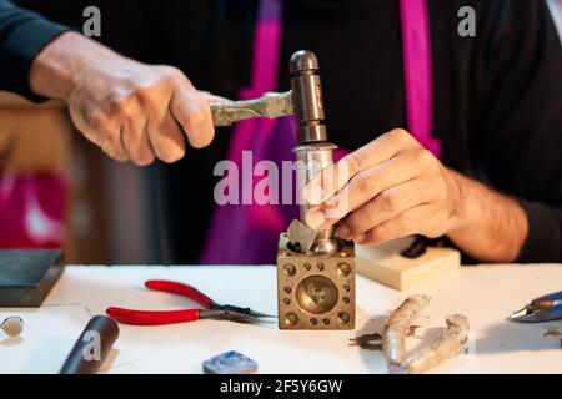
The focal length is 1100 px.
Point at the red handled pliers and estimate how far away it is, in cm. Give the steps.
Pixel: (186, 313)
Edge pixels: (108, 308), (276, 317)
Size in the image = √((276 - 108)² + (317 - 308)²) = 168 px
Physical size ≈ 12.6 cm
Distance = focal length × physical size / size in the image = 1100 × 12.6 / 168 = 82.5 cm
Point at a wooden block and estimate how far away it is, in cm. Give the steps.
Pixel: (405, 267)
Edge pixels: (357, 264), (460, 264)
Size in the image = 460 - 357 = 103 px
Physical size ≈ 8.4 cm
Distance = focal length × physical size / size in the image = 1100 × 8.4 / 103 = 89.7 cm
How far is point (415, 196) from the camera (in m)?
0.84
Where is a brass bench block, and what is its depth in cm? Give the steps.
Pixel: (316, 288)
Edge pixels: (284, 233), (337, 328)
Size in the image = √((337 - 284)² + (328 - 233)²) = 109 px
Physical size ≈ 7.9 cm
Distance = focal length × physical size / size in the image = 1100 × 7.9 / 109 = 79.7 cm
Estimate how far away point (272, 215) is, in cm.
109.0
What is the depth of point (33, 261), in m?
0.90
